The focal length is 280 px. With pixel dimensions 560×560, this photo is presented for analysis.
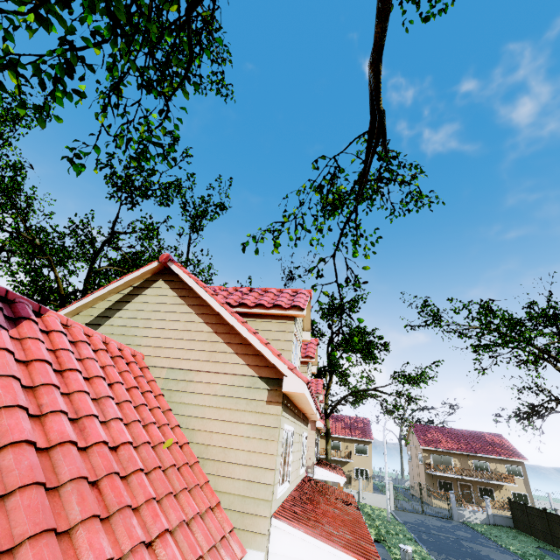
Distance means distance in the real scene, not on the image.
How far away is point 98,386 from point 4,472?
2138mm

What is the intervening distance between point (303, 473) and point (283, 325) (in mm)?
7504

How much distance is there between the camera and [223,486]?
5613mm

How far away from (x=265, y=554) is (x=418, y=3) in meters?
18.8

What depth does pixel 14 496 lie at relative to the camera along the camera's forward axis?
2414mm

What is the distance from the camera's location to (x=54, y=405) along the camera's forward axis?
3.43m

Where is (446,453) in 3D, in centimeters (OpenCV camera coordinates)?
(2407, 2508, 4044)

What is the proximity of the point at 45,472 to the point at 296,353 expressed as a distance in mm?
6360

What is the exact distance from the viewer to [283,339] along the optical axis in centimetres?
742

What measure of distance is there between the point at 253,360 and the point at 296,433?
3629 mm

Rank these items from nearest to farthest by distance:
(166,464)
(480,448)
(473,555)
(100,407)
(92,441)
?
1. (92,441)
2. (100,407)
3. (166,464)
4. (473,555)
5. (480,448)

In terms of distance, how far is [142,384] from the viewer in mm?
6047

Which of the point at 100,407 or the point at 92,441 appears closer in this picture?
the point at 92,441

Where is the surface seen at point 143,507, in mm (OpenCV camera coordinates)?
(-1762, 2951, 3625)

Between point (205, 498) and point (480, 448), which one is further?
point (480, 448)

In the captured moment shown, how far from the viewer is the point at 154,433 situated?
505cm

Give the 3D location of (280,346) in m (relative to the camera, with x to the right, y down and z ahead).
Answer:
(0.01, 1.73, 7.34)

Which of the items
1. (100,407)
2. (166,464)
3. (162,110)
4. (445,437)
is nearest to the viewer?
(100,407)

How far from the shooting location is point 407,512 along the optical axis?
30266 millimetres

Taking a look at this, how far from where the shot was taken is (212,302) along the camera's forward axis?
7484 millimetres

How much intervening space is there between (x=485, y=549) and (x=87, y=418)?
101 feet

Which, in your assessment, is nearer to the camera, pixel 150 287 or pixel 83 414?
pixel 83 414

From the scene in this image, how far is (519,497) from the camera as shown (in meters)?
37.0
